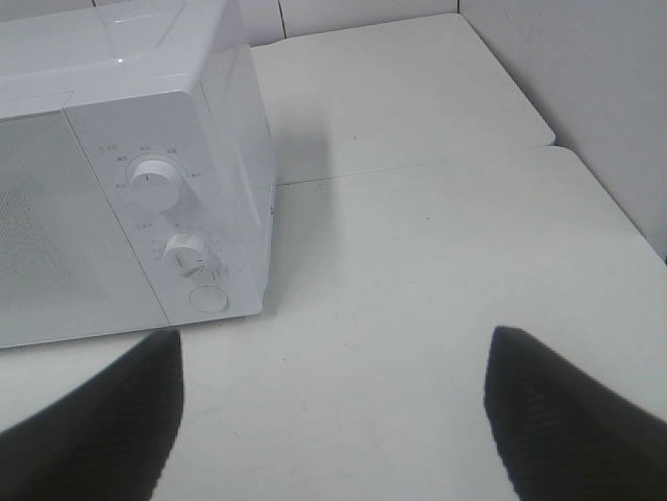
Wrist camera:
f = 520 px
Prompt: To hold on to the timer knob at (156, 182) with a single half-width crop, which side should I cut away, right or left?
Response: right

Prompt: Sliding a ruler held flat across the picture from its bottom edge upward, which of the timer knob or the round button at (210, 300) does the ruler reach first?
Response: the round button

